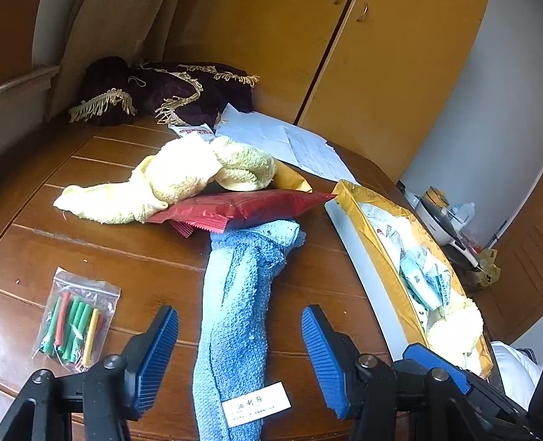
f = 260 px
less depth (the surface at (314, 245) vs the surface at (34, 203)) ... the surface at (34, 203)
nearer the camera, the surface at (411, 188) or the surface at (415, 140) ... the surface at (415, 140)
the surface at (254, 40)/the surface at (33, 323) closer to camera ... the surface at (33, 323)
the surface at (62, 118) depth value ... 30 cm
